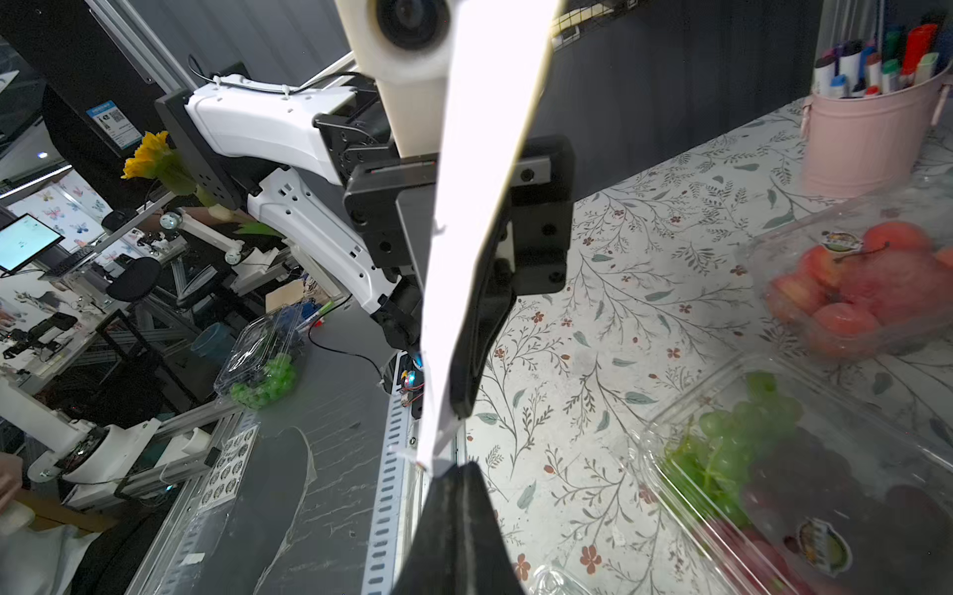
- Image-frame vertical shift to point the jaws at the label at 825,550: Down.
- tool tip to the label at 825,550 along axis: 4 cm.
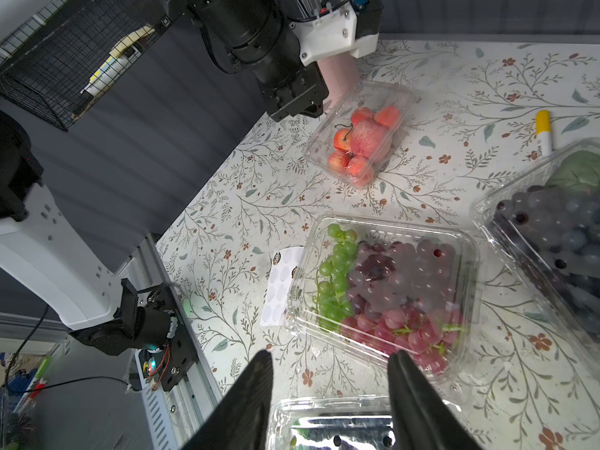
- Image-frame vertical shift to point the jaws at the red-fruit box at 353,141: Up.
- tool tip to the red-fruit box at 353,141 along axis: 36 cm.
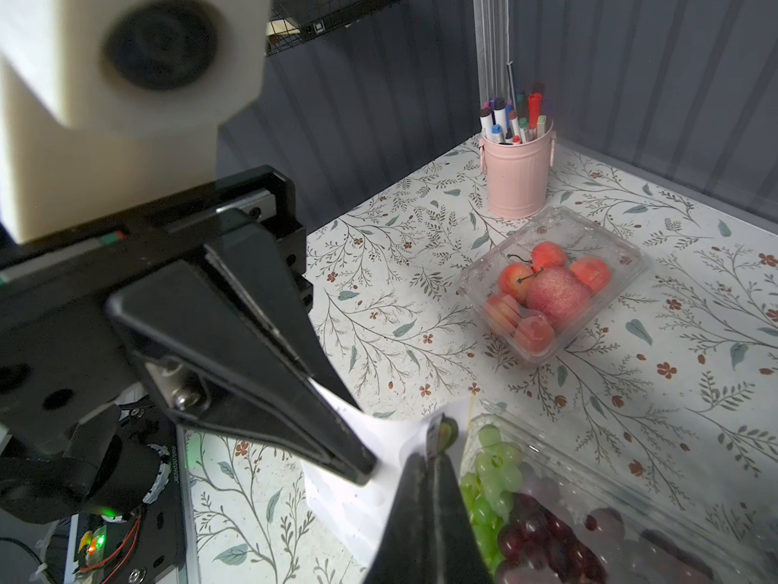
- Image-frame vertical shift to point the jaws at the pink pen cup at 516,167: Up.
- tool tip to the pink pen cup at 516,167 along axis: 40 cm.
